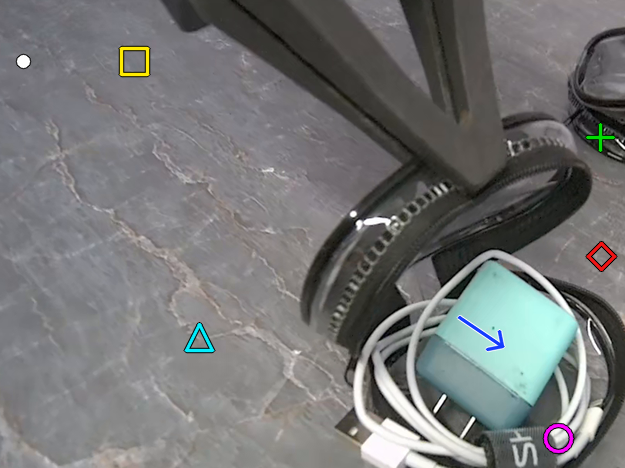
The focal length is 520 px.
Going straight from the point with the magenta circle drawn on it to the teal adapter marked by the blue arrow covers 0.029 m.
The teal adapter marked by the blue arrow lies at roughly 0.136 m from the camera.
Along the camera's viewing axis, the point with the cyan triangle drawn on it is 0.224 m out.
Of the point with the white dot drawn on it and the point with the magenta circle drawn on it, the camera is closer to the point with the magenta circle drawn on it.
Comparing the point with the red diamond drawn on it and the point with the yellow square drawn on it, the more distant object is the point with the yellow square drawn on it.
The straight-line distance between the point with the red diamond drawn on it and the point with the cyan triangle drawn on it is 0.190 m.
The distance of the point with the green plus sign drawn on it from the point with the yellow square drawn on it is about 0.289 m.
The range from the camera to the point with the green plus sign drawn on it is 0.298 m.
